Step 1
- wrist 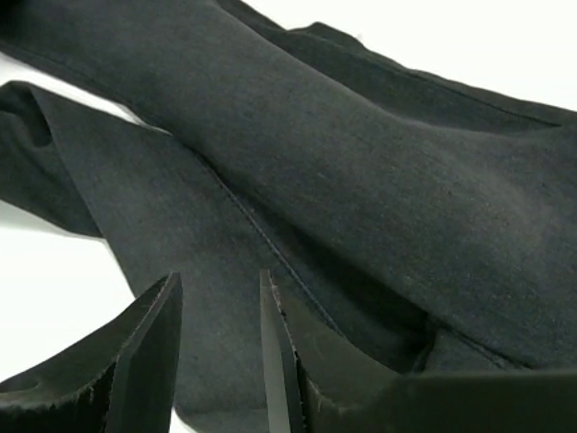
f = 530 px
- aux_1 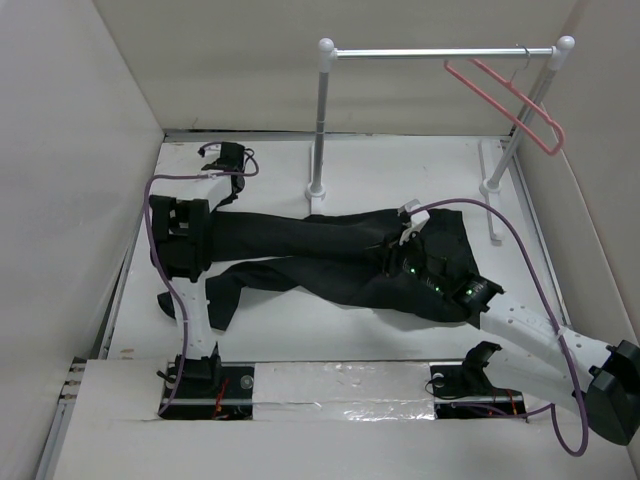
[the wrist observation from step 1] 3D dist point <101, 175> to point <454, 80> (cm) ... 24.4
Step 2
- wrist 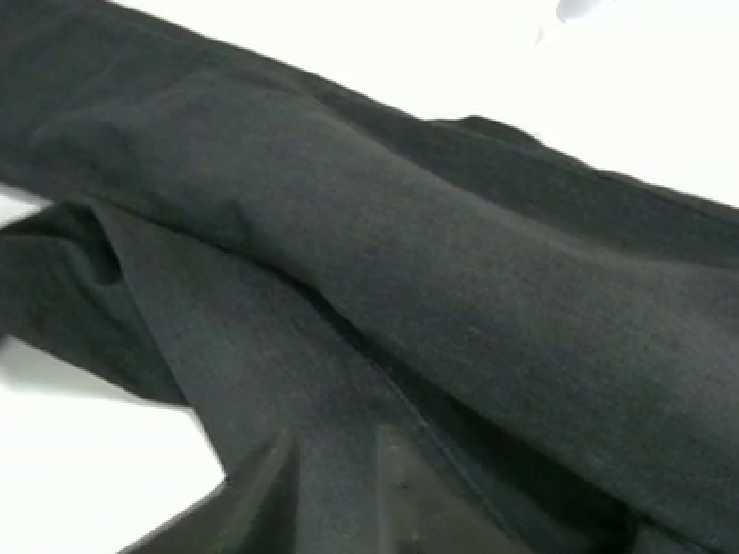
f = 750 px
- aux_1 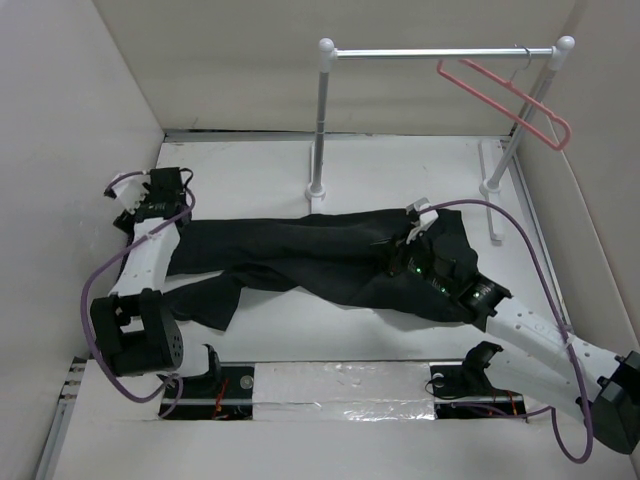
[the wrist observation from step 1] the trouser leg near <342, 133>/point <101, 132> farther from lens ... point <101, 132>
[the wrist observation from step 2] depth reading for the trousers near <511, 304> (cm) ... 30.1
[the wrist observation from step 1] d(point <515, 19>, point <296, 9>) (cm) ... 15.8
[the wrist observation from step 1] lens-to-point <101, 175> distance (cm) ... 34.4
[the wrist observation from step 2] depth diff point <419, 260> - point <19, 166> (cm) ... -20.3
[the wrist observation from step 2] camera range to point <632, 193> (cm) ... 37.4
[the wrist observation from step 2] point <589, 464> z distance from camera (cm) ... 27.5
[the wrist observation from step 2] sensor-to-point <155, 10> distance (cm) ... 59.2
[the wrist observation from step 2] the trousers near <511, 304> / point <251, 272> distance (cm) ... 14.7
